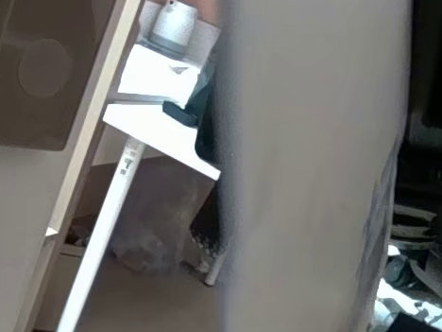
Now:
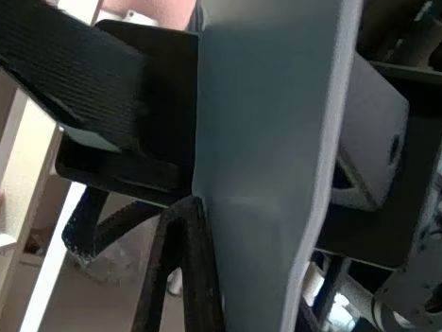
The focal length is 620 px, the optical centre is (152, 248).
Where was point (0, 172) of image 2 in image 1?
[63, 171]
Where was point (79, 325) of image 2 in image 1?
[113, 316]
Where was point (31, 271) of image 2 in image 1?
[72, 262]
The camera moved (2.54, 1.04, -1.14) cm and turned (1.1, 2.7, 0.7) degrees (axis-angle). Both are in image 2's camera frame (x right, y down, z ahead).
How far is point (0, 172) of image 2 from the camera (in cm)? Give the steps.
Same point in image 1: (63, 171)
Lens distortion: small
With the camera's turn undone = (63, 171) rotated by (-1.1, -2.7, -0.7) degrees = (32, 184)
Parallax in x = 32 - 0 = 32 px
Pixels from centre = 32 - 152 = -120 px
Depth = (focal length · move right - pixels from centre · move ahead) / parallax = (620 · 2.54 - (-120) · (-1.14)) / 32 = (1574.8 - 136.8) / 32 = 1438 / 32 = 44.9 cm
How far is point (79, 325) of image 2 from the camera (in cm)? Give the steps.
Same point in image 1: (113, 316)
Lens distortion: small
With the camera's turn undone = (113, 316) rotated by (-1.1, -2.7, -0.7) degrees = (84, 329)
Parallax in x = 84 - 79 = 5 px, too small to triangulate
Depth ≈ 190.4 cm
